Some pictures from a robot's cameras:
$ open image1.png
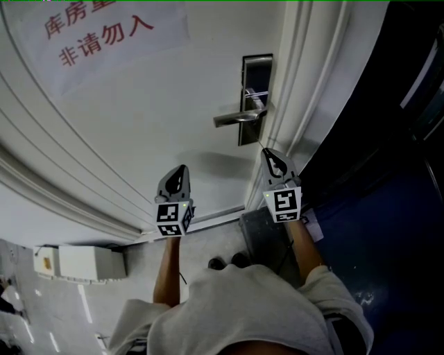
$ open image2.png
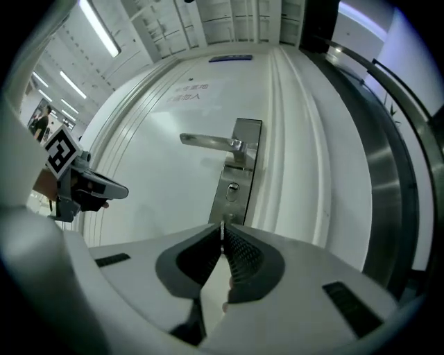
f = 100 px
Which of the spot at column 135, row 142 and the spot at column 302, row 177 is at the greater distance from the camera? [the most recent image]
the spot at column 135, row 142
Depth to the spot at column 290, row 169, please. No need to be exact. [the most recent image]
18 cm
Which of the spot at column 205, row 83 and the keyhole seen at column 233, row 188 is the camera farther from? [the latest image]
the spot at column 205, row 83
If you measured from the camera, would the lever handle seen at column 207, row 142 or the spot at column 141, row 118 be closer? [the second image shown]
the lever handle seen at column 207, row 142
